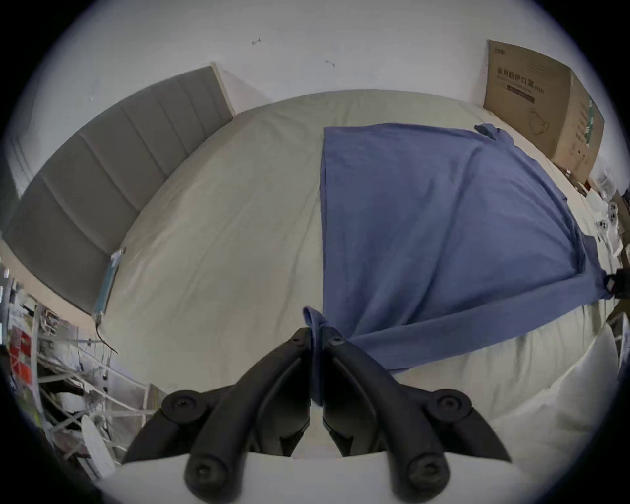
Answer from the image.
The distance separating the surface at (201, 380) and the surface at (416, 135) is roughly 53.5 centimeters.
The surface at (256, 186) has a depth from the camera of 28.9 centimeters.
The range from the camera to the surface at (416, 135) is 31.3 centimeters.
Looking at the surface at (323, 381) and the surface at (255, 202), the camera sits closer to the surface at (323, 381).
